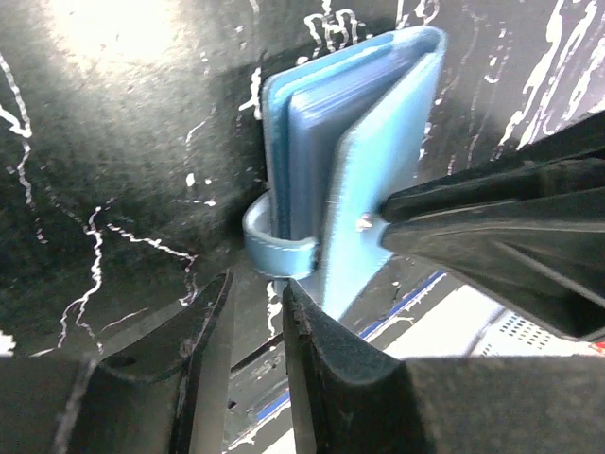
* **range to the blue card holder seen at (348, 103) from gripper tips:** 6.9 centimeters.
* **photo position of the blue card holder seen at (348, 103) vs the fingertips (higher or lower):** Higher.
